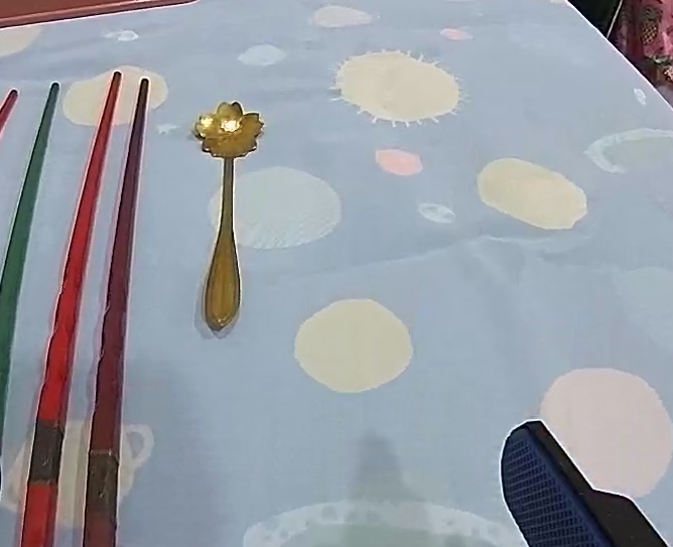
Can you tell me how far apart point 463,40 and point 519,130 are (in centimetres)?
9.5

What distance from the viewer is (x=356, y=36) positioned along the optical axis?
0.34m

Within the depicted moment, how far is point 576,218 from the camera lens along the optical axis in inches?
9.53

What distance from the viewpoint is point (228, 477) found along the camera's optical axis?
0.16 m

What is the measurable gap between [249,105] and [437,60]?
11.1cm

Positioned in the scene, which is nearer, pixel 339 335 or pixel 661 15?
pixel 339 335

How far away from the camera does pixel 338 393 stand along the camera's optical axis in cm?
18.0

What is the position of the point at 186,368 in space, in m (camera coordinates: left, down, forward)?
(0.044, 0.029, 0.182)

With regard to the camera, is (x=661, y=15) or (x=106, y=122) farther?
(x=661, y=15)

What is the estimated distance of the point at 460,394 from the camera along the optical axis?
182 mm

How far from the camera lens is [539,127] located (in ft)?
0.94

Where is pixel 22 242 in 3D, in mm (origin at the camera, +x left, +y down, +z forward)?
(115, -11, 210)

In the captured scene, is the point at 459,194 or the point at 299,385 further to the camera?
the point at 459,194

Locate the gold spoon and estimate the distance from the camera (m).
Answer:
(225,221), 0.227 m

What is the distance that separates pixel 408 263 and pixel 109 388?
0.11 metres

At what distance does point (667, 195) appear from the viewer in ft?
0.85

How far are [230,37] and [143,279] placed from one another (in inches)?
7.33

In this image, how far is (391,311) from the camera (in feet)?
0.67
